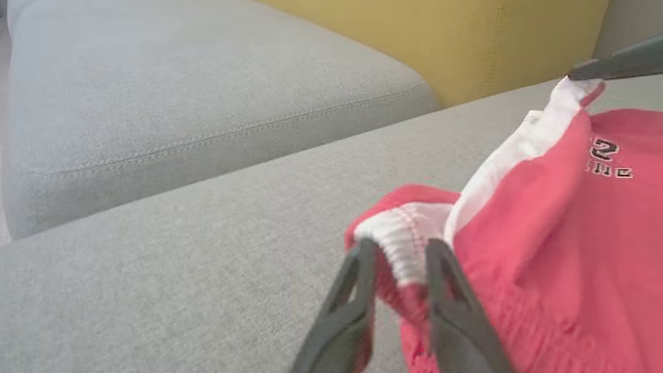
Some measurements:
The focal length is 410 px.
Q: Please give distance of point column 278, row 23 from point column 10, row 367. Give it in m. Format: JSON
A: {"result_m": 0.75}
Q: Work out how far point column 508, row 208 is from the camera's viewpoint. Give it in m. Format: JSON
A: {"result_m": 0.13}
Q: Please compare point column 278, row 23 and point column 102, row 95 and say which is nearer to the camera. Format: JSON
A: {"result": "point column 102, row 95"}
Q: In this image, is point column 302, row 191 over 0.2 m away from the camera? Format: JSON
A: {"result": true}
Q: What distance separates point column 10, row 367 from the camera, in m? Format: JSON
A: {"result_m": 0.19}
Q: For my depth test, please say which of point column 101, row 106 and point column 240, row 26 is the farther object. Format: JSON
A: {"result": "point column 240, row 26"}
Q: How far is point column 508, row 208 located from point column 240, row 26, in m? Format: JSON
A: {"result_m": 0.75}
